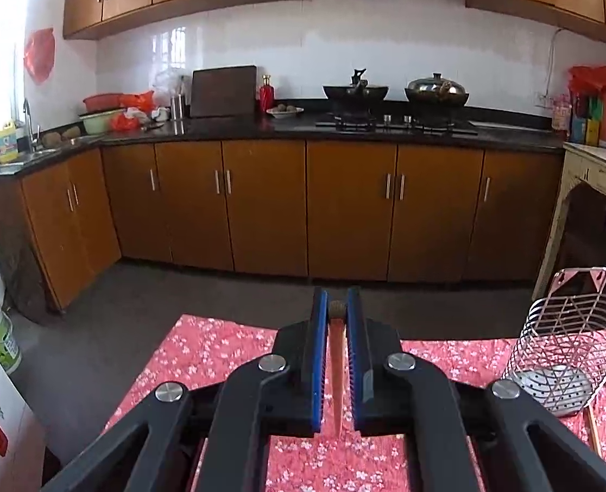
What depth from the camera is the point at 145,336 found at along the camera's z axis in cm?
126.9

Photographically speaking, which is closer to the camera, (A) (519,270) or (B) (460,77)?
(A) (519,270)

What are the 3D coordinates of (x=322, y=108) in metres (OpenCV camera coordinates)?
(0.101, -0.759, 1.745)

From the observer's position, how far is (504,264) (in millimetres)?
1412

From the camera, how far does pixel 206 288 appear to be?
1.61 m

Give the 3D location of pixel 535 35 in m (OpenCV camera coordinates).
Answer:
(1.323, -1.195, 1.294)

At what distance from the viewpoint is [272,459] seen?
0.941 feet

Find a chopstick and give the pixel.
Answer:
(337, 376)

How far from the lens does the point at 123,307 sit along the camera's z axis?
142.6cm

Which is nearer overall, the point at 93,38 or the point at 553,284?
the point at 553,284

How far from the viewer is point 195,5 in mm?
1449

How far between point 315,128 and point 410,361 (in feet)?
4.46

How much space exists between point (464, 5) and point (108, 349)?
7.967 feet

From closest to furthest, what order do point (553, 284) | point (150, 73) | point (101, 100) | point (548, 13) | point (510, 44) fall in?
point (553, 284), point (548, 13), point (510, 44), point (101, 100), point (150, 73)

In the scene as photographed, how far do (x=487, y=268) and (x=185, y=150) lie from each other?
1524 millimetres

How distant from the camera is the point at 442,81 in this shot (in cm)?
129.1

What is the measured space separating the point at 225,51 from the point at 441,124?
130.0 centimetres

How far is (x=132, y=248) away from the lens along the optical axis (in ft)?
5.81

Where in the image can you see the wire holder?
(569,352)
